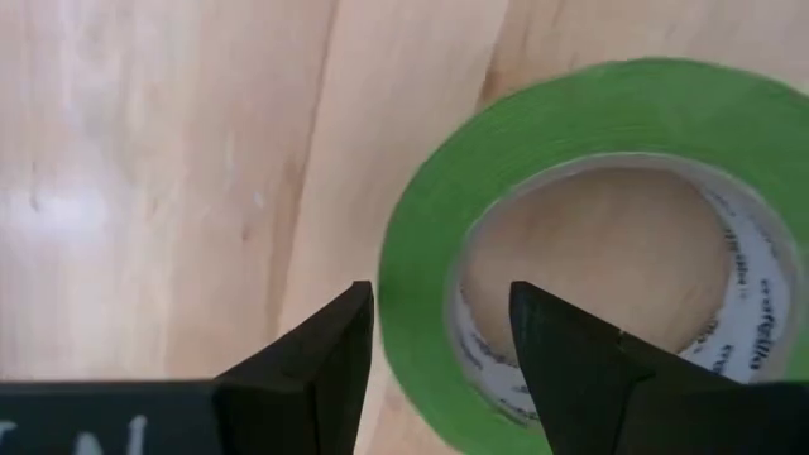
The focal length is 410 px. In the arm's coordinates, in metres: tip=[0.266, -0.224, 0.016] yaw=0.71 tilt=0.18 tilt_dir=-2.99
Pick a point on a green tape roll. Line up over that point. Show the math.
Green tape roll: at (594, 240)
Where the gripper would land: (446, 299)
Error right in the picture ~ 0.044 m
Error up in the picture ~ 0.012 m
Picture right, in the arm's axes = (cos(yaw), sin(yaw)) = (cos(0.71), sin(0.71)) = (0.758, 0.652)
Picture up, in the arm's axes = (-sin(yaw), cos(yaw)) = (-0.652, 0.758)
Move = error right * picture right + error up * picture up = 0.044 * (0.758, 0.652) + 0.012 * (-0.652, 0.758) = (0.026, 0.038) m
Goal = tip + move = (0.266, -0.224) + (0.026, 0.038) = (0.292, -0.186) m
Length of the move = sqrt(0.026**2 + 0.038**2) = 0.046 m
Lined up to begin with (within 0.02 m)? 0.046 >= 0.02, so no
